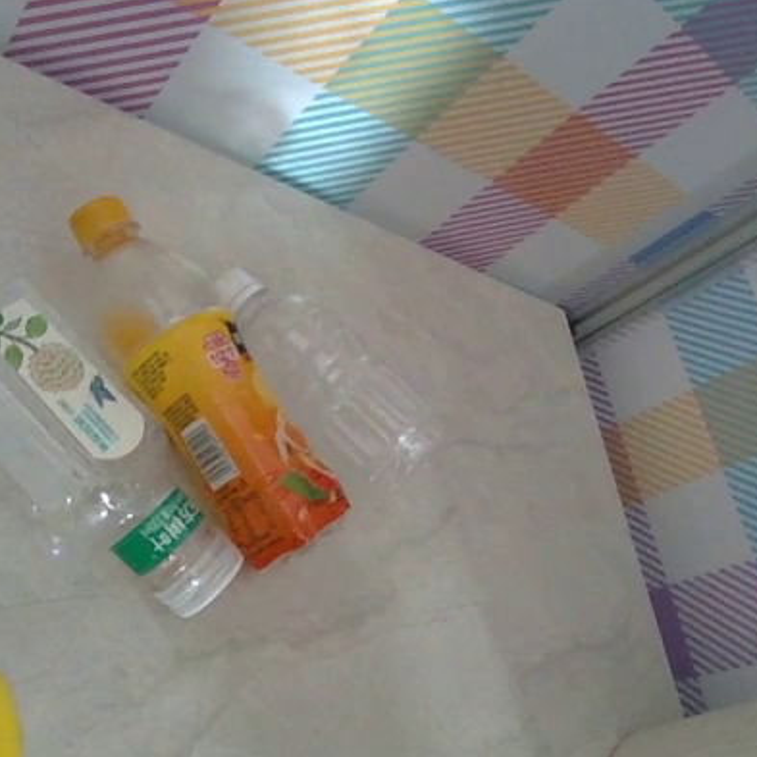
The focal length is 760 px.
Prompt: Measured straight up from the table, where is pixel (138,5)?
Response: 6.5 cm

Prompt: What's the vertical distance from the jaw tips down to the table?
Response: 26.3 cm

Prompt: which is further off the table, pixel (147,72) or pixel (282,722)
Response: pixel (147,72)

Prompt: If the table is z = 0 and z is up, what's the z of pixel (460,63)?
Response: 14.5 cm

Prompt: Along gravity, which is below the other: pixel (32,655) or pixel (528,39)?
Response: pixel (32,655)

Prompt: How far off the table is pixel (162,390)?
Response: 3.6 cm

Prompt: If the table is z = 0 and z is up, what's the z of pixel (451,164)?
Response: 7.5 cm

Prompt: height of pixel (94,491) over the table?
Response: 4.8 cm

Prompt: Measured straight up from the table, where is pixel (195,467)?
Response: 2.6 cm

